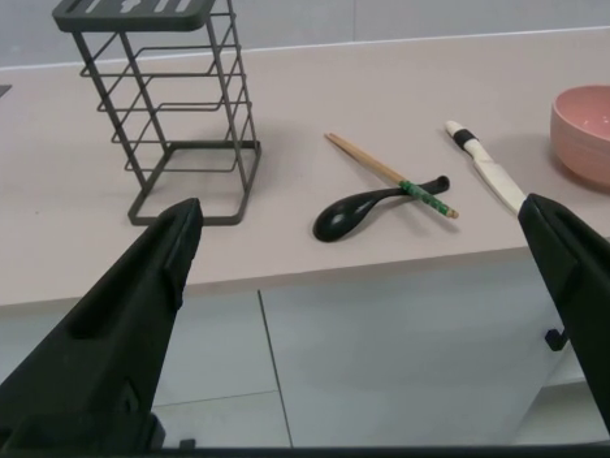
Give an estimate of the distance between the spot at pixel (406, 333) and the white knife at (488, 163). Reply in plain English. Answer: Best guess: 21.9 cm.
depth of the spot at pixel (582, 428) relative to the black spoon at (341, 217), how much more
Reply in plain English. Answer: Something like 44.5 cm.
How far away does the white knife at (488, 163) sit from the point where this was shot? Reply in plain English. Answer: Maybe 48.0 cm.
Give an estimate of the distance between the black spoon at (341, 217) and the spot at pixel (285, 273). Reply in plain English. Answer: The distance is about 7.7 cm.
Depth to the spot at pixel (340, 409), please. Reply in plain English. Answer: Somewhere near 59.9 cm.
